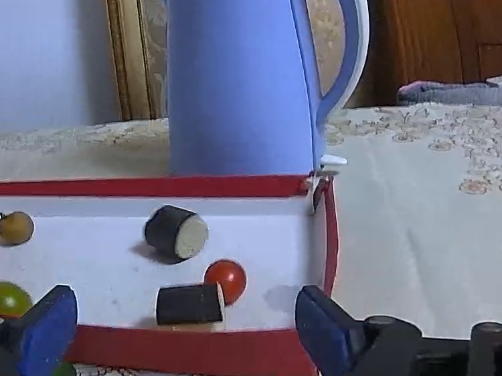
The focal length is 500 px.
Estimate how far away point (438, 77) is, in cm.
109.7
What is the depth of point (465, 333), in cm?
24.1
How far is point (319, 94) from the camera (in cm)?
45.6
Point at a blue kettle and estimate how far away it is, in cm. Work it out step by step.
Location: (239, 78)
Endpoints: (166, 64), (367, 51)
Size in the image = √((367 - 166)² + (64 - 51)²) = 201 px
True size ≈ 18.8 cm
Distance = focal length · true size / size in the image = 500 · 18.8 / 201 = 46.8 cm
